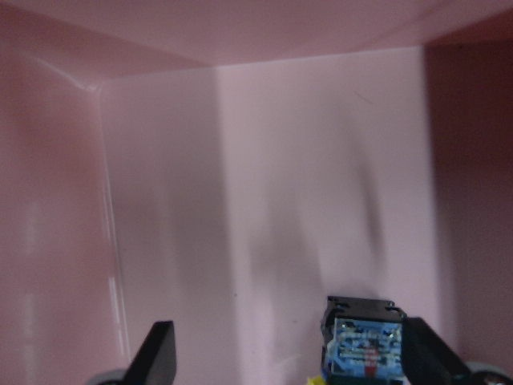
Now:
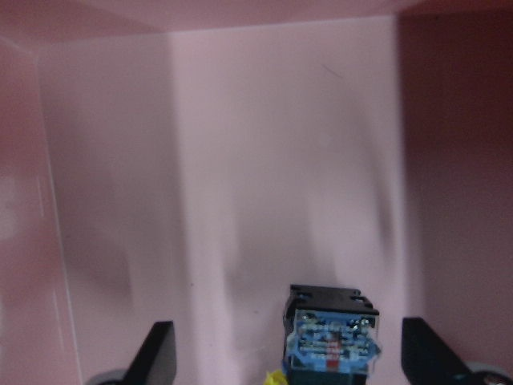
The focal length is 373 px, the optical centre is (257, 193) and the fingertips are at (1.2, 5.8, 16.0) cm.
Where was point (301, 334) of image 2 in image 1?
[340, 341]
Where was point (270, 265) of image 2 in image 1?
[308, 277]
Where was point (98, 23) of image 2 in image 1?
[153, 60]
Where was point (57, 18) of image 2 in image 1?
[118, 57]
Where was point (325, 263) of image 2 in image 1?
[361, 277]
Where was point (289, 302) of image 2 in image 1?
[327, 312]
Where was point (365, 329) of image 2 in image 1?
[400, 337]
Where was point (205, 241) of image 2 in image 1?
[247, 254]
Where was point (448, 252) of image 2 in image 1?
[477, 264]
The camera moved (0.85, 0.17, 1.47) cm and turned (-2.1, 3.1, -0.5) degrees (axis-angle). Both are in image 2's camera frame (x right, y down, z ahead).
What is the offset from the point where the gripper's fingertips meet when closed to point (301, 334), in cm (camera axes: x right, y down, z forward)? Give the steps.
Match in image 1: (340, 341)
Lens distortion: small
Corrected for the turn = (340, 341) rotated by (2.1, -3.1, 0.5) degrees = (317, 325)
Parallax in x = 317 - 301 = 16 px
Pixels from centre = 317 - 257 = 60 px
Depth = (focal length × move right - pixels from centre × move ahead) / parallax = (373 × 0.85 - 60 × 1.47) / 16 = (317.05 - 88.2) / 16 = 228.85 / 16 = 14.3 cm
Right of the camera = (x - centre x) × depth / focal length = (301 - 257) × 14.3 / 373 = 1.7 cm
Down from the camera = (y - centre y) × depth / focal length = (334 - 193) × 14.3 / 373 = 5.4 cm
From the fingertips = (right, down, depth) - fingertips = (1.7, 5.4, 14.3) - (1.2, 5.8, 16.0) = (0.5, -0.4, -1.7) cm
Between the fingers? yes
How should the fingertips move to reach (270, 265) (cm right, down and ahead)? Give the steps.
Match in image 1: (308, 277)
Lens distortion: small
Corrected for the turn = (308, 277) rotated by (2.1, -3.1, 0.5) degrees = (287, 263)
Parallax in x = 287 - 270 = 17 px
Pixels from centre = 287 - 257 = 30 px
Depth = (focal length × move right - pixels from centre × move ahead) / parallax = (373 × 0.85 - 30 × 1.47) / 17 = (317.05 - 44.1) / 17 = 272.95 / 17 = 16.1 cm
Right of the camera = (x - centre x) × depth / focal length = (270 - 257) × 16.1 / 373 = 0.6 cm
Down from the camera = (y - centre y) × depth / focal length = (265 - 193) × 16.1 / 373 = 3.1 cm
From the fingertips = (right, down, depth) - fingertips = (0.6, 3.1, 16.1) - (1.2, 5.8, 16.0) = (-0.6, -2.7, 0.1) cm
Between the fingers? no
